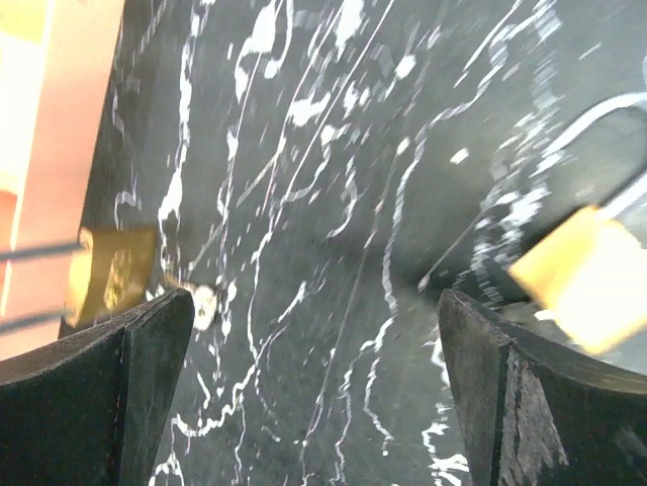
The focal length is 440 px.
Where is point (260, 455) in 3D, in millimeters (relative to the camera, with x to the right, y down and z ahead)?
(-38, 128, 263)

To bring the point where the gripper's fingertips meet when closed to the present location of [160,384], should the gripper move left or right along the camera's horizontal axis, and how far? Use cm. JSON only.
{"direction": "left", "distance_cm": 4.2}

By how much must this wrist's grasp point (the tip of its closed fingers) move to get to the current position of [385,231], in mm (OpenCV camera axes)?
(34, -25, 66)

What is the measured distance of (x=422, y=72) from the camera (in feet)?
0.66

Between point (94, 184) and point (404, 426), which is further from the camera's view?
point (94, 184)

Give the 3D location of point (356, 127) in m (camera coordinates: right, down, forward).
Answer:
(0.016, -0.057, 0.216)

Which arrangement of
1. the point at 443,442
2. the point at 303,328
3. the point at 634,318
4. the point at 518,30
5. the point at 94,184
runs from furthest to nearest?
1. the point at 94,184
2. the point at 303,328
3. the point at 443,442
4. the point at 518,30
5. the point at 634,318

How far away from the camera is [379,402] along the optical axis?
227 mm

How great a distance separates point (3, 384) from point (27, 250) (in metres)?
0.17

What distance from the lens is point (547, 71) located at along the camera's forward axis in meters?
0.18

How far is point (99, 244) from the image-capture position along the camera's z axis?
24.2cm

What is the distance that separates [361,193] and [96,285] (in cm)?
15.7

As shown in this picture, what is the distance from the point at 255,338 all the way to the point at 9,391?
190mm

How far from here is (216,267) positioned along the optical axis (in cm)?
26.1

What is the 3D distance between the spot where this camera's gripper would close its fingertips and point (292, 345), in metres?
0.10

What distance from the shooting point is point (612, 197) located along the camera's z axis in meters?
0.17

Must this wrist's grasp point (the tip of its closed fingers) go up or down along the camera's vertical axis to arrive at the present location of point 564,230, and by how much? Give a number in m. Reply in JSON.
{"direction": "up", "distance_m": 0.024}

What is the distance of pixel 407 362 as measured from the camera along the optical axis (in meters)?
0.22

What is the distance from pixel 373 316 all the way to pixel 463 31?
13.9cm

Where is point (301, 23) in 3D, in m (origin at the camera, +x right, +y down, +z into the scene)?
(-0.011, -0.111, 0.222)

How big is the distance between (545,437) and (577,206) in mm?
135

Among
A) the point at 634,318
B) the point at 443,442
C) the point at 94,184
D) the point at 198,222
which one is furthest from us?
the point at 94,184

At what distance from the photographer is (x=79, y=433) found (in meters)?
0.08

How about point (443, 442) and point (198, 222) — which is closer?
point (443, 442)

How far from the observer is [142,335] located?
111mm

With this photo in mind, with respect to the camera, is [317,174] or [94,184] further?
[94,184]

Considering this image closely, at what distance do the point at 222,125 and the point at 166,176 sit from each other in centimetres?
5.1
